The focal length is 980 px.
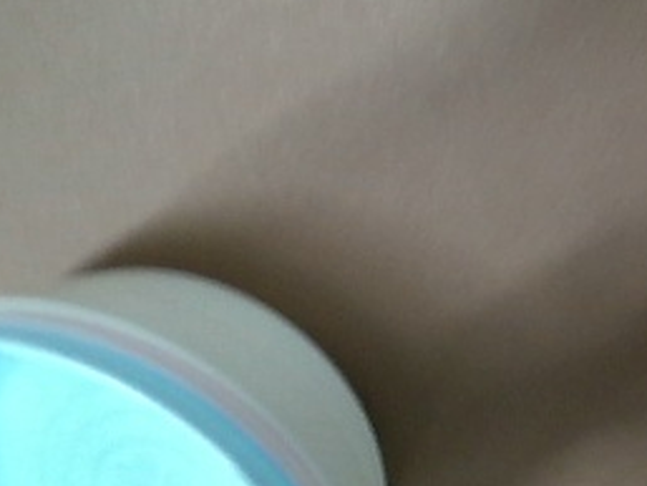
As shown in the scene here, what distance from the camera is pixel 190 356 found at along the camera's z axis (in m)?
0.17

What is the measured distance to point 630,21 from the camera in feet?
0.56

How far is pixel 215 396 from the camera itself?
16.7 centimetres

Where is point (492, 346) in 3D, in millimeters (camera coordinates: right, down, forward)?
(35, 22, 201)

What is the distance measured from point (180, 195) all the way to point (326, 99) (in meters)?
0.04

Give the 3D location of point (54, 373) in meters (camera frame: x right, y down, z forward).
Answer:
(-0.057, 0.029, 0.224)

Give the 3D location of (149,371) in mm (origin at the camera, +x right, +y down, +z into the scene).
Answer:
(-28, 21, 165)

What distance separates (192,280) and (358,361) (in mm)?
39

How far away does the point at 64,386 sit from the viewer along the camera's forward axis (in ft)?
0.73

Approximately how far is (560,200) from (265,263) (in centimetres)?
6.5

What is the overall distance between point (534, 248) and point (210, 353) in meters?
0.07

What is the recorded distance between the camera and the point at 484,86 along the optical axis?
0.604 feet

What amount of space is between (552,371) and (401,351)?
33 mm

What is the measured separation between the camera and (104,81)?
211 millimetres

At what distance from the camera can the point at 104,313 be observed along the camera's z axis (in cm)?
18.0

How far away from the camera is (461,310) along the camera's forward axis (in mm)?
201

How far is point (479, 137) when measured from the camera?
0.616 ft

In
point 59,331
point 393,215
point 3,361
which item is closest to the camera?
point 59,331

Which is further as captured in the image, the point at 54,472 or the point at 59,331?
the point at 54,472

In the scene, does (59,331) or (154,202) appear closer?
(59,331)

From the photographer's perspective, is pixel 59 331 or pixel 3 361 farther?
pixel 3 361

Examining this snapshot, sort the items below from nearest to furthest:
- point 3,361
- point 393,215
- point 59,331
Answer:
point 59,331 → point 393,215 → point 3,361

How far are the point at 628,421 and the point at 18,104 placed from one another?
0.474 ft
